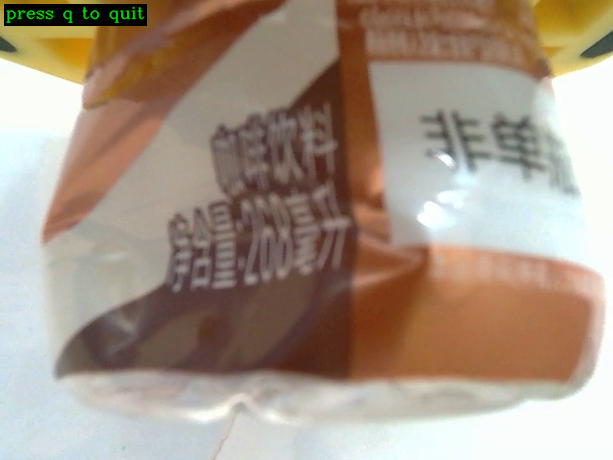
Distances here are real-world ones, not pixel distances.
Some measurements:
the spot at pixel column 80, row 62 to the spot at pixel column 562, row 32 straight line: 83 mm
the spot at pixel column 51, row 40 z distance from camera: 60 mm
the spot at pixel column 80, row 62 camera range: 70 mm
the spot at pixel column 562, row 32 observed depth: 58 mm
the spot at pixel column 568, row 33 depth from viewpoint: 58 mm
